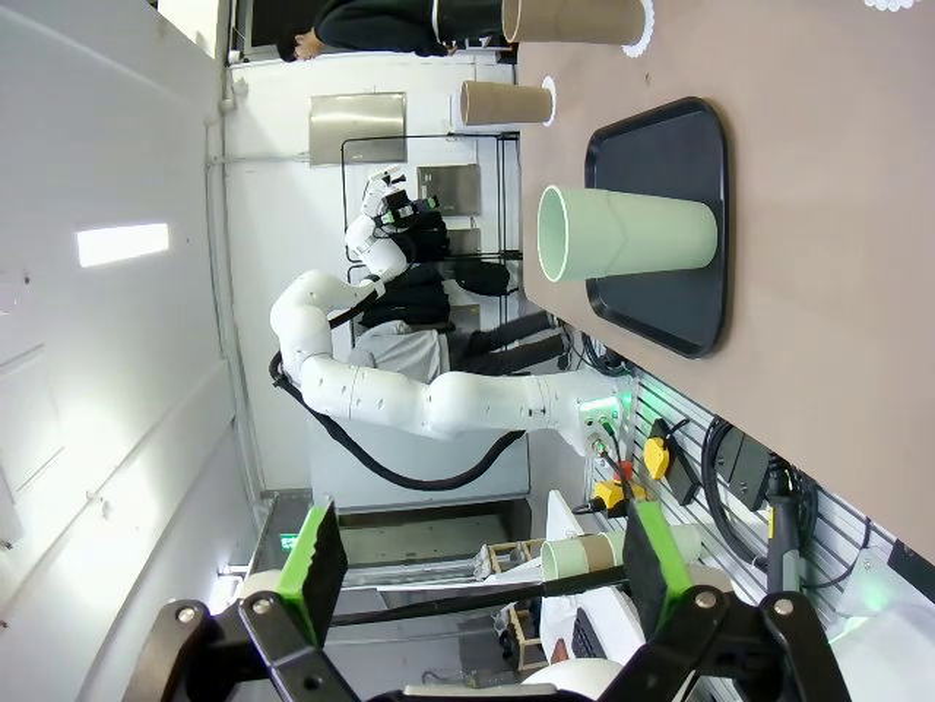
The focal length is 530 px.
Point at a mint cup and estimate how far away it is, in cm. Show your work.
Pixel: (628, 236)
Endpoints: (627, 193), (627, 274)
Size in pixels = 274 − 193 = 81 px
Actual size ≈ 7.3 cm
Distance = focal length × actual size ÷ size in pixels = 530 × 7.3 ÷ 81 = 47.8 cm
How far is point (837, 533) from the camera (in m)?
0.47
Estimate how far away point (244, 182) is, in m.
4.34
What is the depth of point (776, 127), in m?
0.35
